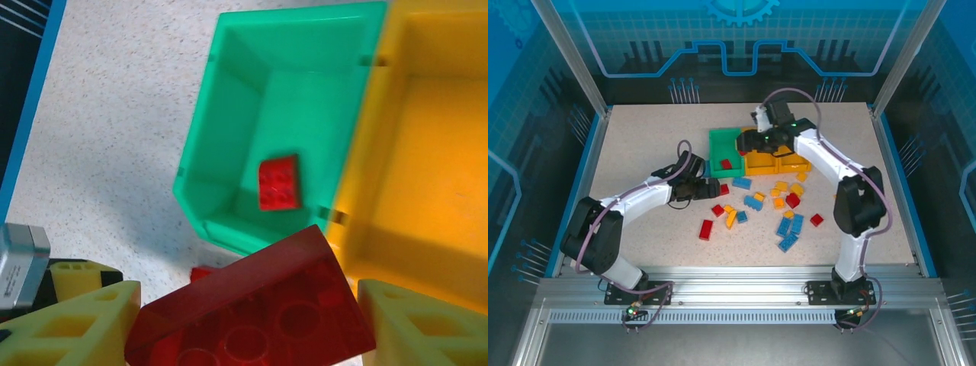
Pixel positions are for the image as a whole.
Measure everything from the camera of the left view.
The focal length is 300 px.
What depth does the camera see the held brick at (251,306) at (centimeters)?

7.9 cm

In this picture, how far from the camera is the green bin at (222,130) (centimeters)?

24.6 cm

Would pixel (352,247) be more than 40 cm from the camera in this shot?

no

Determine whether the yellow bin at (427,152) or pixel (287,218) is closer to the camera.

the yellow bin at (427,152)

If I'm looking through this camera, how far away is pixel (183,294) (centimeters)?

9.1 cm

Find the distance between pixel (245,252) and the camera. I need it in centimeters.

24.1 cm

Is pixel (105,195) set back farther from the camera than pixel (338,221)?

yes

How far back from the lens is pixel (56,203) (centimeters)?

45.6 cm

